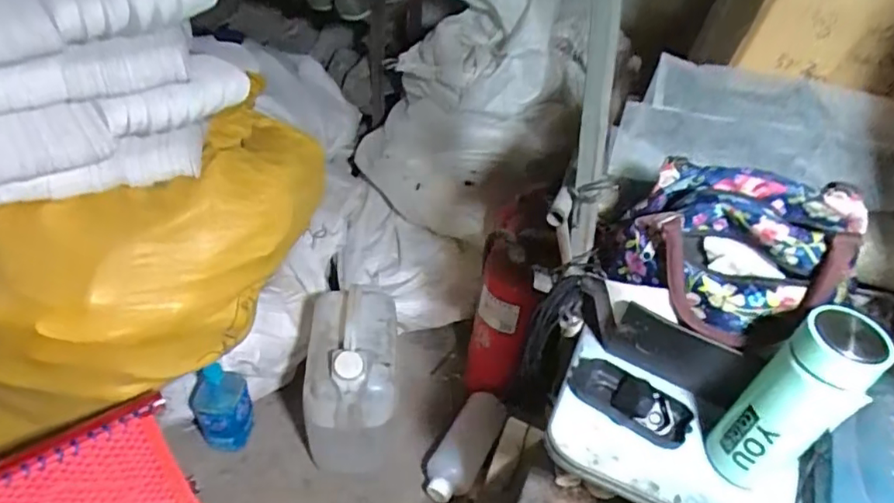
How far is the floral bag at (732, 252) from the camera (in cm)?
55.6
